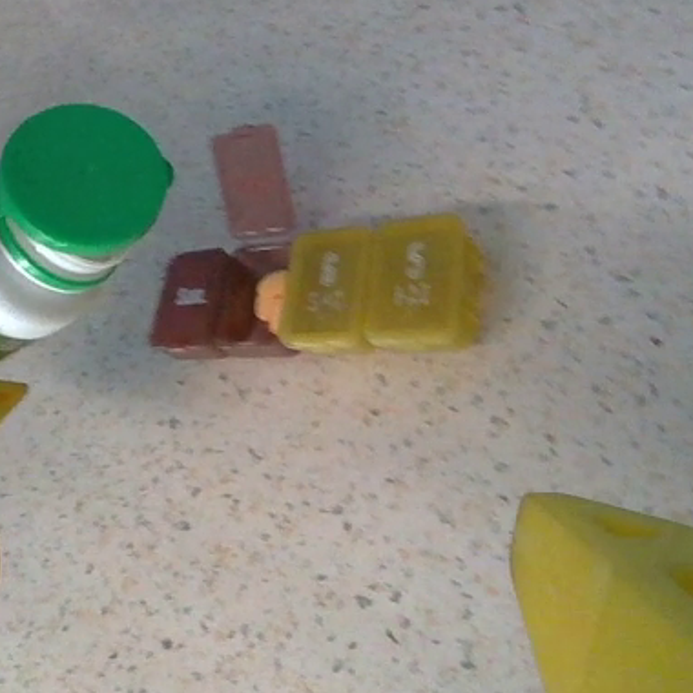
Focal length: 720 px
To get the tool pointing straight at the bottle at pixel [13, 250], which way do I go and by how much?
0.06 m left and 0.00 m up.
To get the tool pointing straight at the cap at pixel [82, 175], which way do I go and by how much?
0.04 m left and 0.02 m up.
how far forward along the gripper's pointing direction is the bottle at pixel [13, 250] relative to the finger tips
Close to 0.09 m.
